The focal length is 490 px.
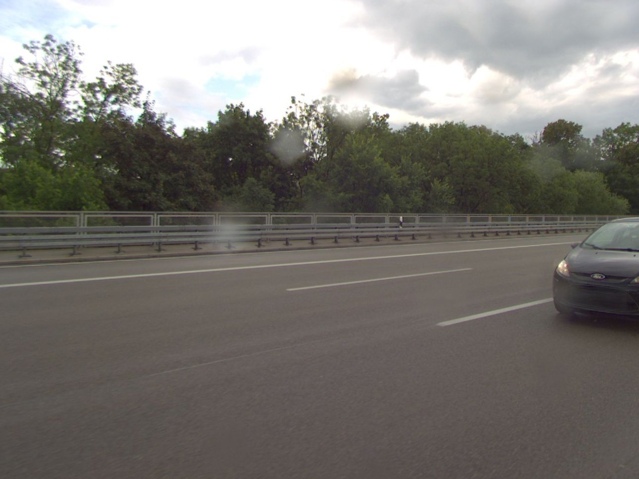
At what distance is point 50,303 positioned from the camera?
26.3 feet

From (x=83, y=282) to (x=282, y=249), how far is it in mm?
9685

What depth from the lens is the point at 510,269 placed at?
499 inches

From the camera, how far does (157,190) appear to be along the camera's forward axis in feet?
76.5

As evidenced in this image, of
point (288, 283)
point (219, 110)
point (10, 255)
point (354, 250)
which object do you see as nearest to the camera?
point (288, 283)

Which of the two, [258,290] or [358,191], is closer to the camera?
[258,290]

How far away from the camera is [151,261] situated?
14.5 metres

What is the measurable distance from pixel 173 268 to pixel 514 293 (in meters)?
8.23

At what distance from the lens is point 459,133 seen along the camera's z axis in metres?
41.1

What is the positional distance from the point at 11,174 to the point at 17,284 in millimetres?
15746

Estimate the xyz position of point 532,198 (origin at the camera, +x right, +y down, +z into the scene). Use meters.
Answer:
(17.57, -3.26, 39.60)

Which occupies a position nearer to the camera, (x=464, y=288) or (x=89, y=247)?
(x=464, y=288)

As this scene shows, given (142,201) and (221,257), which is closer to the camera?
(221,257)

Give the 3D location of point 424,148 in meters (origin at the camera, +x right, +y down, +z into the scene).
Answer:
(9.82, -8.19, 45.04)

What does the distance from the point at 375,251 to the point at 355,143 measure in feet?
46.3

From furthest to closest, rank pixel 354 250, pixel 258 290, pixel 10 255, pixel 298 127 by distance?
pixel 298 127 > pixel 354 250 > pixel 10 255 > pixel 258 290

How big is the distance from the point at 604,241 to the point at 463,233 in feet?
69.5

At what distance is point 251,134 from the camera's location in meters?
46.3

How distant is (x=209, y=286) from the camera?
32.2 ft

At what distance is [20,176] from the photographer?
2299 centimetres

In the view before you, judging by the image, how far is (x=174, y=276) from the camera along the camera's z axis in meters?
11.4

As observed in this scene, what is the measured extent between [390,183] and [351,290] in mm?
21832

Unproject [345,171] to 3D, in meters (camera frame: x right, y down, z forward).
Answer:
(1.82, -4.43, 32.92)
